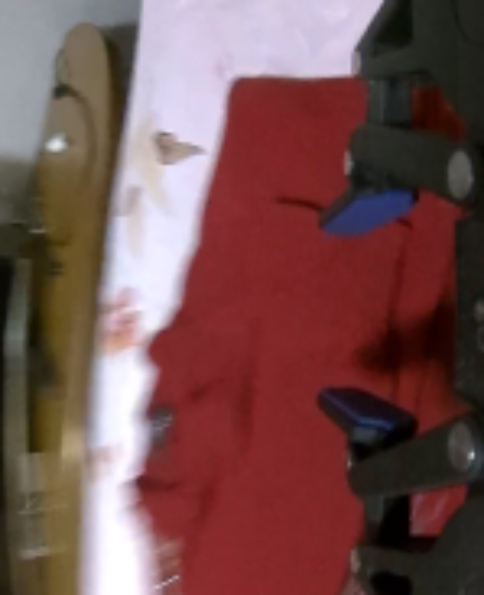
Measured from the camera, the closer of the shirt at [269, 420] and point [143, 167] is the shirt at [269, 420].
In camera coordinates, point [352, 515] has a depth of 191 millimeters.
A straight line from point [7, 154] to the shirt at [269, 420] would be 1028 millimeters long.
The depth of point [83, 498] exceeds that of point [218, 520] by 440 millimeters.
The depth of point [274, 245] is 241 millimeters.
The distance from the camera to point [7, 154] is 974 millimeters.
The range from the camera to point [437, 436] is 63 millimeters.
